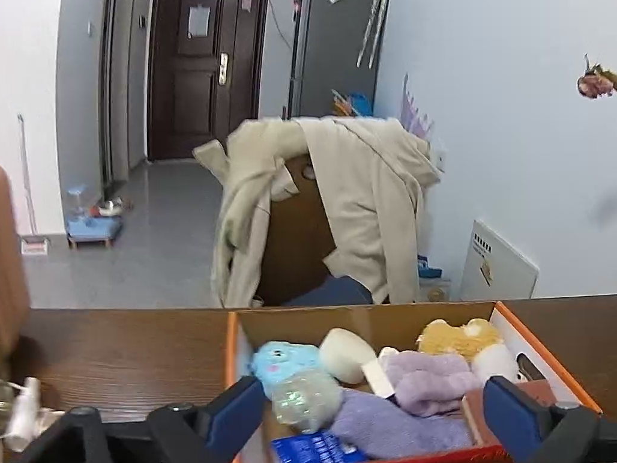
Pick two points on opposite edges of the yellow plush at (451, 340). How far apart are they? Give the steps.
Physical size ~ 10.0 cm
Edges: (416, 340), (502, 340)
Size in the image = 502 - 416 = 86 px
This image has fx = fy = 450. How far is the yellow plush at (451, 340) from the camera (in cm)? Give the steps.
Distance from the camera = focal length * physical size / size in the image = 450 * 10.0 / 86 = 52.3 cm
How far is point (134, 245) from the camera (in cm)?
238.4
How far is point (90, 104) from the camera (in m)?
2.470
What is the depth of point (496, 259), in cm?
143.7
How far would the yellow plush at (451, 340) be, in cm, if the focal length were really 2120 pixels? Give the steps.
Distance from the camera = focal length * physical size / size in the image = 2120 * 10.0 / 86 = 246.5 cm
